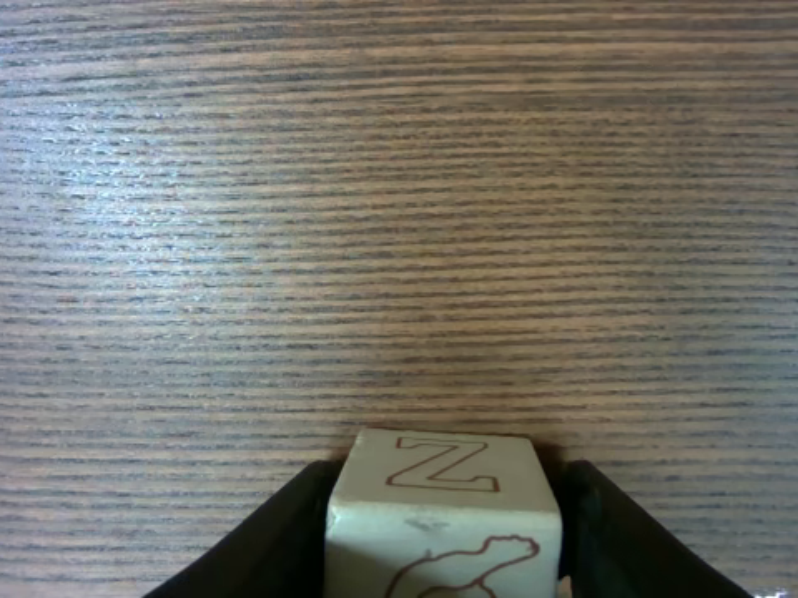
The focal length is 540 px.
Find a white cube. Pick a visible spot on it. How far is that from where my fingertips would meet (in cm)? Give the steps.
Where the fingertips would meet: pixel (452, 491), depth ~ 9.5 cm
White cube: pixel (443, 514), depth ~ 7.1 cm
Ahead = object depth - fingertip depth = 7.1 - 9.5 = -2.4 cm
Right of the fingertips ~ -0.1 cm
Down from the fingertips ~ -0.6 cm
Total distance = sqrt(ahead**2 + right**2 + down**2) = sqrt((-2.4)**2 + (-0.1)**2 + (-0.6)**2) = 2.5 cm
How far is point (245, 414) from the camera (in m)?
0.098
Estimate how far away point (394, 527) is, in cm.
7.0
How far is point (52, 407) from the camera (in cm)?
9.8
